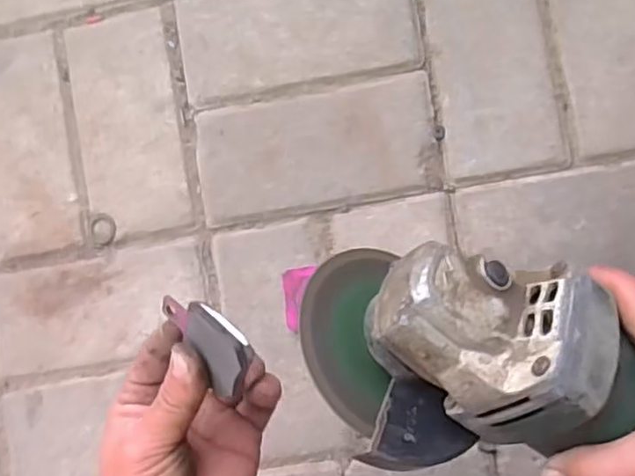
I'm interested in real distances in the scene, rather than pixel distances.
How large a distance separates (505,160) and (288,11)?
0.211 m

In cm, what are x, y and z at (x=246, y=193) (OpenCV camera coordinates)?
(-5.7, -3.5, 53.2)

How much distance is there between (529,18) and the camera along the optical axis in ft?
1.714

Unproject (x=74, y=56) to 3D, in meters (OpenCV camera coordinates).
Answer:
(-0.205, -0.151, 0.571)

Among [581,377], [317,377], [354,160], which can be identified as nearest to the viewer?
[581,377]

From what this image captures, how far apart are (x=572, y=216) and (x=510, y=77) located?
0.120 metres

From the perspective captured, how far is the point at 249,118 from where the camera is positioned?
21.22 inches

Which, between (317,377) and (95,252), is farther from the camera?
(95,252)

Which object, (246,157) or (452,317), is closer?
(452,317)

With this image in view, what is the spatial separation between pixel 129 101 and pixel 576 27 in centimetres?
36.3

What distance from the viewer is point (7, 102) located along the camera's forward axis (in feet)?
1.879

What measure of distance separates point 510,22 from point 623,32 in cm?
8.6

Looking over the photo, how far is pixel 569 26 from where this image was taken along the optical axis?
518 mm

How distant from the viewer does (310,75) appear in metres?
0.538

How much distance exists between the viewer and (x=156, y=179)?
547mm

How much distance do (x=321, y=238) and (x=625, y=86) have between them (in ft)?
0.865

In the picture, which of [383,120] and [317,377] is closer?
[317,377]

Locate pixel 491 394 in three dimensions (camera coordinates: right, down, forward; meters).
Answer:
(0.068, 0.061, 0.248)

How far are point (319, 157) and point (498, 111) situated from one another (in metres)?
0.146

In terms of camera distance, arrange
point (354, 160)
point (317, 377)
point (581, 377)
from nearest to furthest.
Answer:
point (581, 377) → point (317, 377) → point (354, 160)

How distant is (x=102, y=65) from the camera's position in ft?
1.854

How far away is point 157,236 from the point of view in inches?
21.25

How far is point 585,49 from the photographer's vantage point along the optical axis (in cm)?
51.4
